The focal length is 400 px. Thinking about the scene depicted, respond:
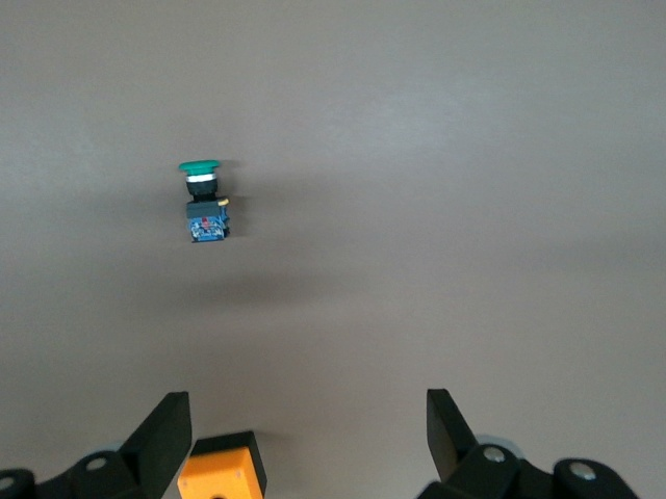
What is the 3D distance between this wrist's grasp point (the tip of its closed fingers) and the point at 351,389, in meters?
0.322

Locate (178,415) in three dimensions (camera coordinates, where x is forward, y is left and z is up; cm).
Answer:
(13.8, 5.4, -5.7)

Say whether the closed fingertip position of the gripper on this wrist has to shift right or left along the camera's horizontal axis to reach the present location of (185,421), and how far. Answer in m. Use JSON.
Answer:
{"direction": "left", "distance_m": 0.043}

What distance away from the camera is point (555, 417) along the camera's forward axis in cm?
48.0

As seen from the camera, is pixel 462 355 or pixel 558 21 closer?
pixel 558 21

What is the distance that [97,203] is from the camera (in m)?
0.416

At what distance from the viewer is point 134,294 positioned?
440mm

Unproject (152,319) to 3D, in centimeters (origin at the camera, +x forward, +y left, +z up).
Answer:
(44.7, 20.4, -7.6)

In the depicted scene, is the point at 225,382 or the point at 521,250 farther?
the point at 225,382

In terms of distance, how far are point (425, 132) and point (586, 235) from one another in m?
0.208

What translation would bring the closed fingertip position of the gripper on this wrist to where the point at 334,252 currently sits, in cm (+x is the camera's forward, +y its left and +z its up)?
(26.7, -1.0, 5.9)

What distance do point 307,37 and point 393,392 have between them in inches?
15.40

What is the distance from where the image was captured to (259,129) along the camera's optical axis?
0.401m

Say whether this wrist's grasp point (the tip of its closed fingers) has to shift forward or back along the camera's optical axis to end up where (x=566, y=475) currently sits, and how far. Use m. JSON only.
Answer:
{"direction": "back", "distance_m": 0.069}

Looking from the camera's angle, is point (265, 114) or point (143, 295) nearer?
point (265, 114)

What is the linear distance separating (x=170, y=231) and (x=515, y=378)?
42.3cm

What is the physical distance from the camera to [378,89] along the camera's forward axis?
39.3 cm

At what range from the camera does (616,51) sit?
386 mm

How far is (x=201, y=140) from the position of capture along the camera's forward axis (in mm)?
404

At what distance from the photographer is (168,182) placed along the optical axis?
41.3cm

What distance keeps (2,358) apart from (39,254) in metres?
0.136

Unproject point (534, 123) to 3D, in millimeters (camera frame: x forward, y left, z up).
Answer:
(401, -200, 129)

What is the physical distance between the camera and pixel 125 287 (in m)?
0.438

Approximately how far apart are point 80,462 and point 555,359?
1.593ft

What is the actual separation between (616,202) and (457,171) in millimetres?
174
